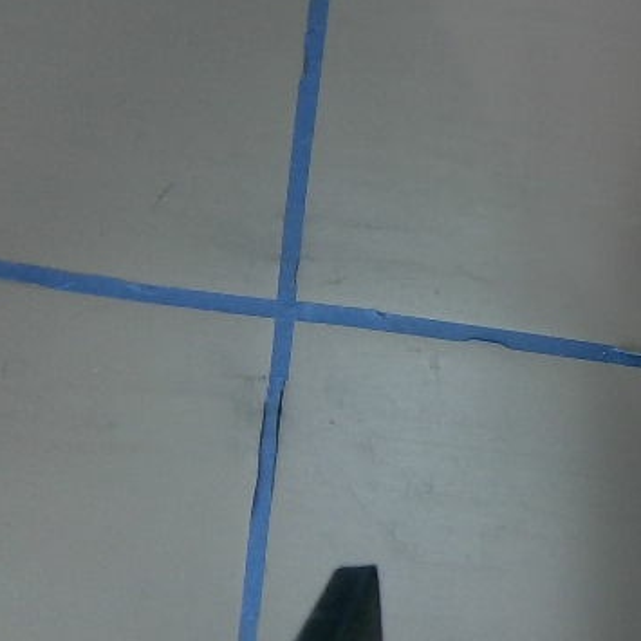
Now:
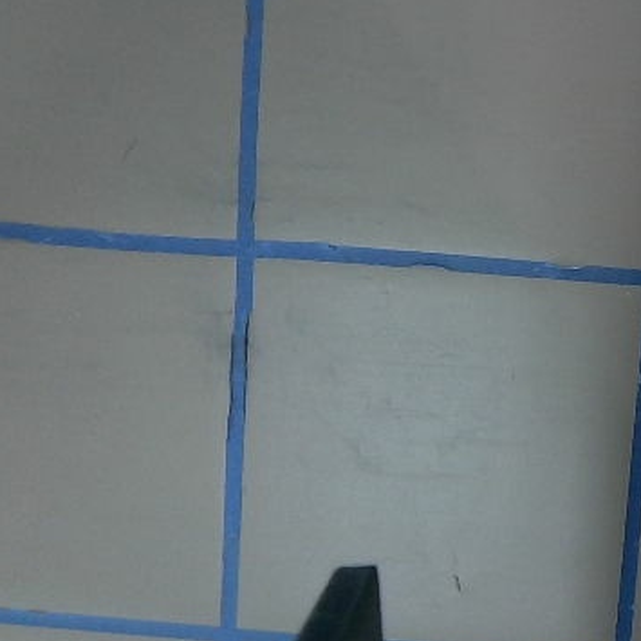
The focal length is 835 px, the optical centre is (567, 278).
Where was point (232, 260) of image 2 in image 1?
[270, 322]
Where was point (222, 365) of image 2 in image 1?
[251, 435]
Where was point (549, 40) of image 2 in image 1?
[636, 105]
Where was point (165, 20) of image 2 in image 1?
[212, 54]
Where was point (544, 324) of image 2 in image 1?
[607, 412]
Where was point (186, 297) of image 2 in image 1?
[217, 358]
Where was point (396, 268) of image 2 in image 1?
[449, 341]
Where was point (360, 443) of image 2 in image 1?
[396, 528]
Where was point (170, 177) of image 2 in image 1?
[207, 227]
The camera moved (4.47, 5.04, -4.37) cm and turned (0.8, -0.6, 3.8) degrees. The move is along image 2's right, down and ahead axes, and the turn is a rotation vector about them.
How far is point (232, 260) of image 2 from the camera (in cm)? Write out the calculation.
Same point in image 1: (270, 322)
Lens distortion: small
Corrected for the turn = (270, 322) rotated by (-0.8, 0.6, -3.8) degrees = (283, 353)
Shift in y = 353 - 260 = 93 px
Pixels from centre = 353 - 278 = 75 px
Depth = (focal length * move down - pixels from centre * move ahead) / shift = (835 * 5.04 - 75 * (-4.37)) / 93 = (4208.4 - (-327.75)) / 93 = 4536.15 / 93 = 48.8 cm
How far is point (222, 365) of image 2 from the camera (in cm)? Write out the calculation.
Same point in image 1: (251, 435)
Lens distortion: small
Corrected for the turn = (251, 435) rotated by (-0.8, 0.6, -3.8) degrees = (272, 467)
Shift in y = 467 - 365 = 102 px
Pixels from centre = 467 - 278 = 189 px
Depth = (focal length * move down - pixels from centre * move ahead) / shift = (835 * 5.04 - 189 * (-4.37)) / 102 = (4208.4 - (-825.93)) / 102 = 5034.33 / 102 = 49.4 cm
